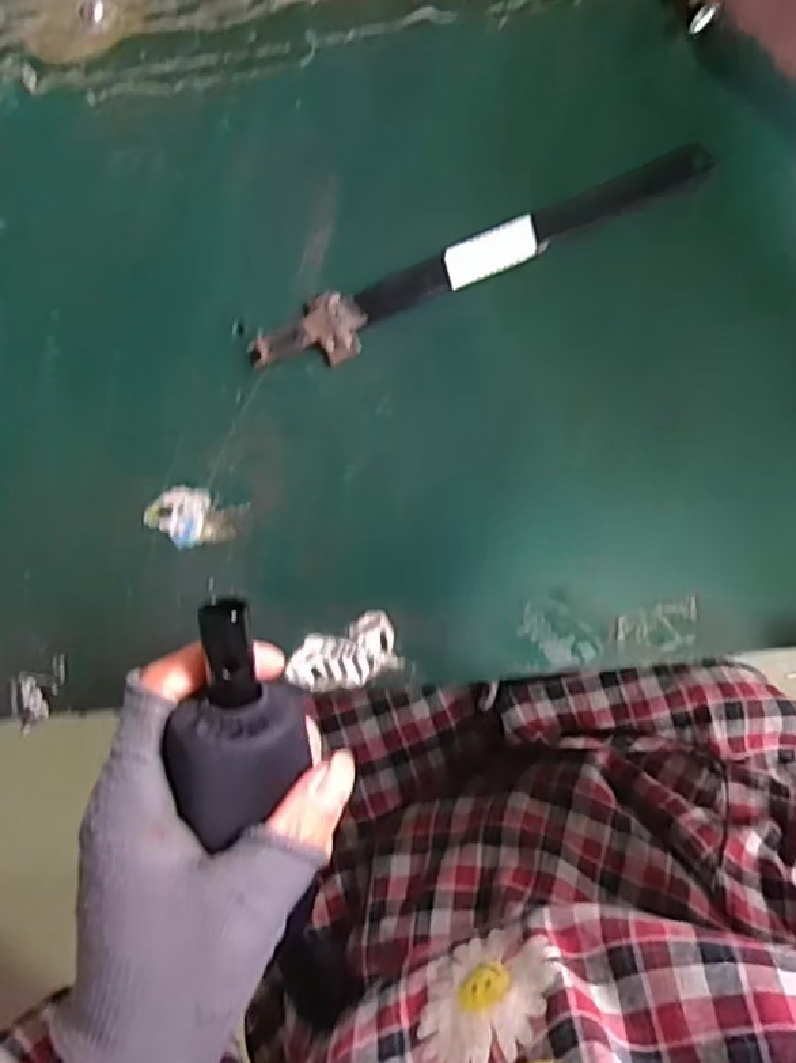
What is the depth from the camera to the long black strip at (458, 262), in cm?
27.9
